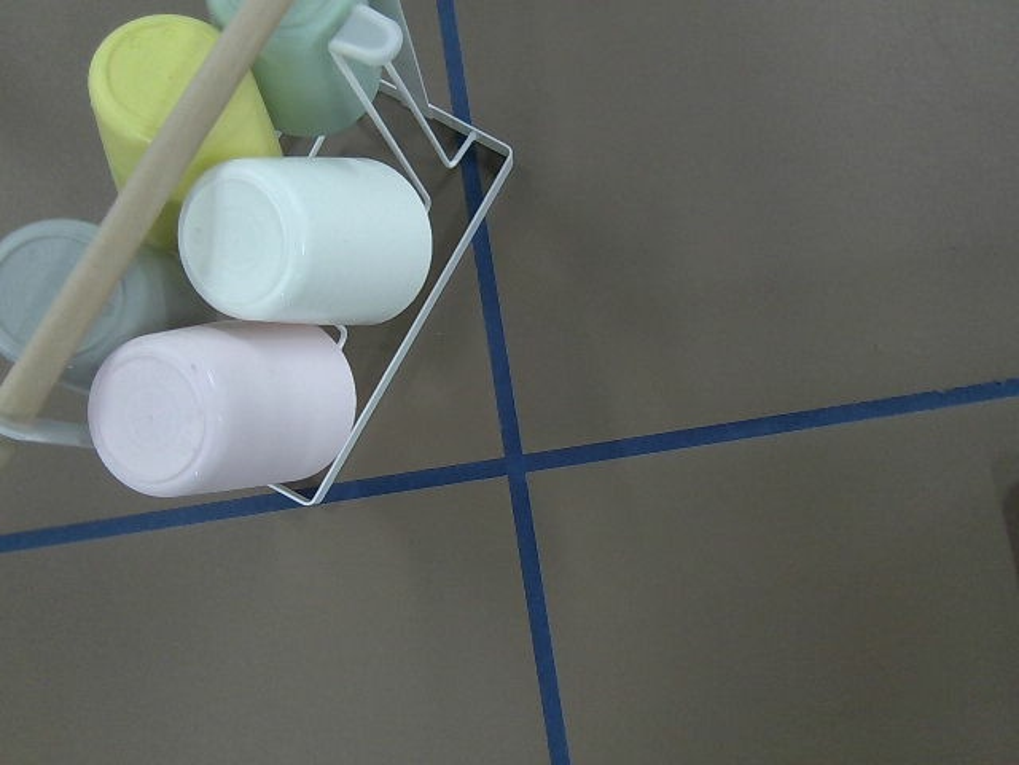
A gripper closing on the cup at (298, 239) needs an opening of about 6.2 centimeters.
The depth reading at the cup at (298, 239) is 26.0 centimeters.
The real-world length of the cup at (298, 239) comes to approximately 10.1 centimeters.
